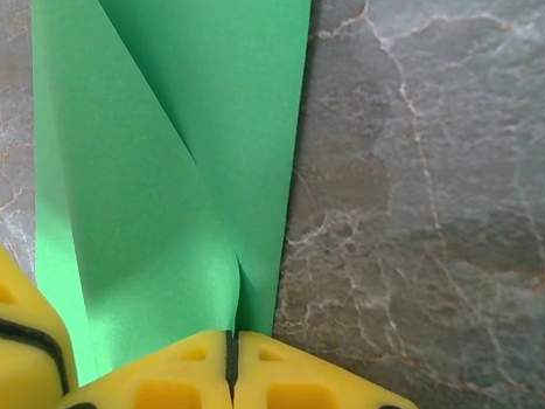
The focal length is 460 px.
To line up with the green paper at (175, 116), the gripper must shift left.
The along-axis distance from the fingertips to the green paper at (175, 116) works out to 2 centimeters.
